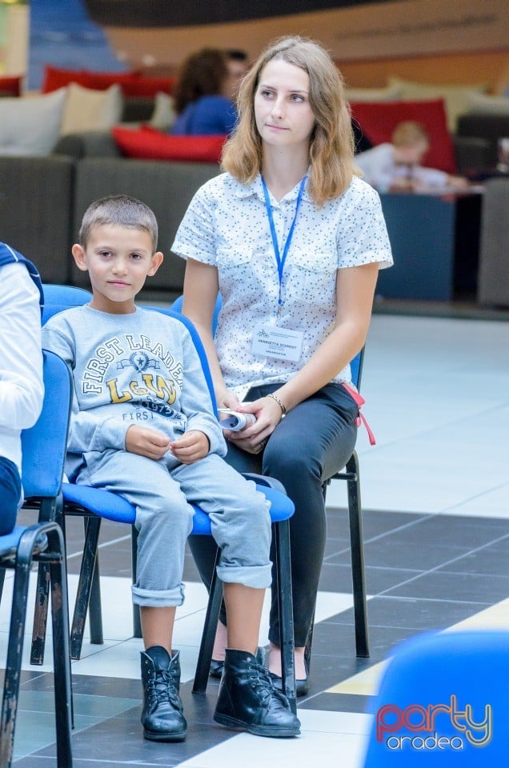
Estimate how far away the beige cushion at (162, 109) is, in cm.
2144.1
